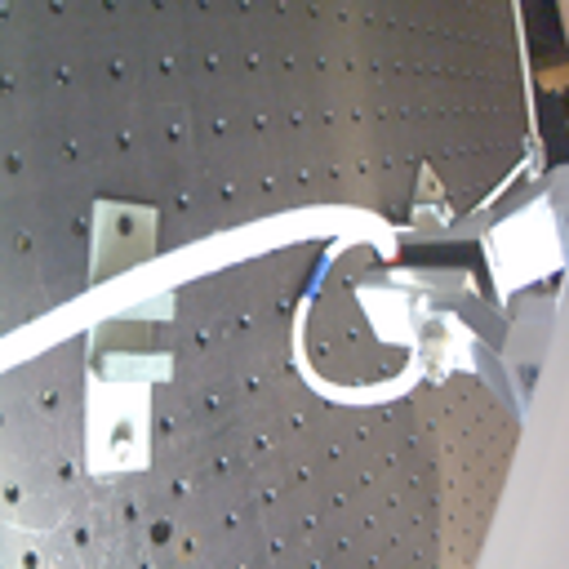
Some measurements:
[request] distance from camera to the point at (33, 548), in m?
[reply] Approximately 0.171 m
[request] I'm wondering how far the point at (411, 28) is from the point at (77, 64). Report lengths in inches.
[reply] Approximately 9.7 in
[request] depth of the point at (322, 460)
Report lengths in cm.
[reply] Approximately 27.1 cm
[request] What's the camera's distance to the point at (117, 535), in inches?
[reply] Approximately 7.7 in
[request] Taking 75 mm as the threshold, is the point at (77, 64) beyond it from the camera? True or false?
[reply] True
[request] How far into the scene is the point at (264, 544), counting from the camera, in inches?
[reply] Approximately 9.7 in
